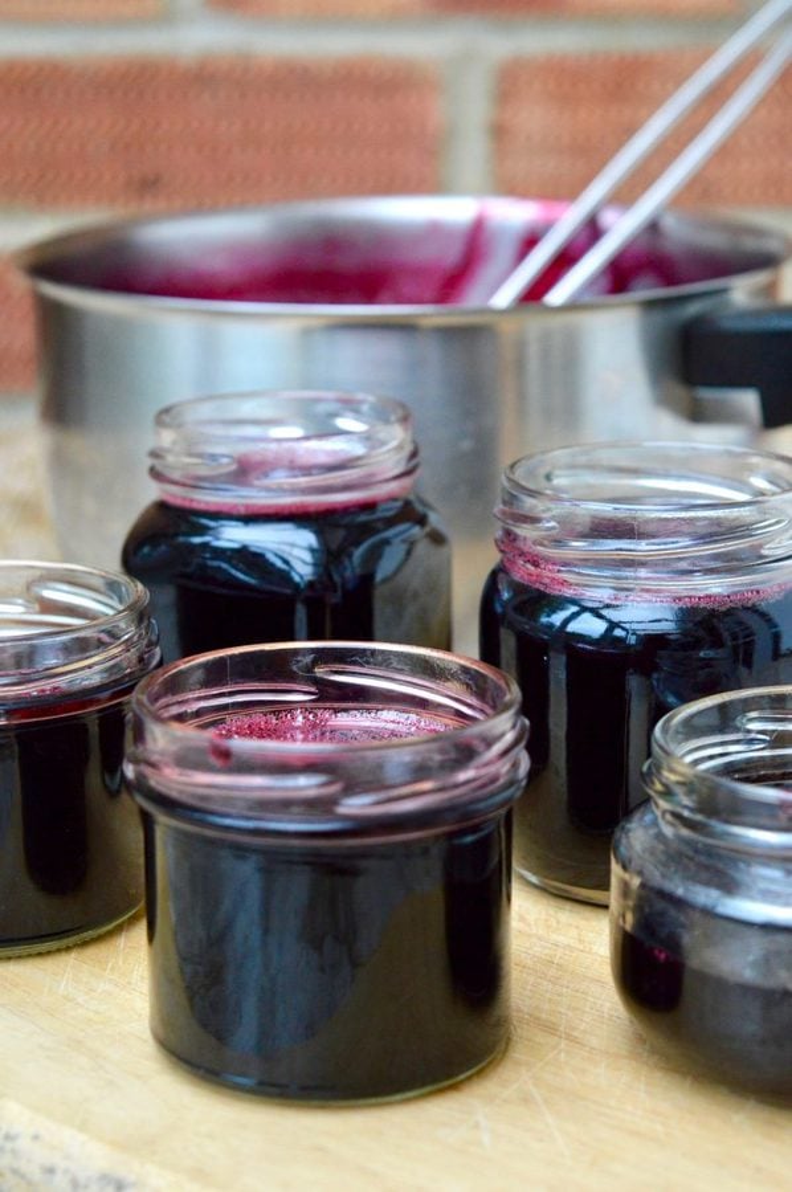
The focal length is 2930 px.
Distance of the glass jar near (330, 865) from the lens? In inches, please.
20.0

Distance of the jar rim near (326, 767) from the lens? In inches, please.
20.0

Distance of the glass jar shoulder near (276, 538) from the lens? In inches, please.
24.3

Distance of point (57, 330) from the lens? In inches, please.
28.6

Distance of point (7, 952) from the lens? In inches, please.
22.6

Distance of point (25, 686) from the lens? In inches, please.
22.3

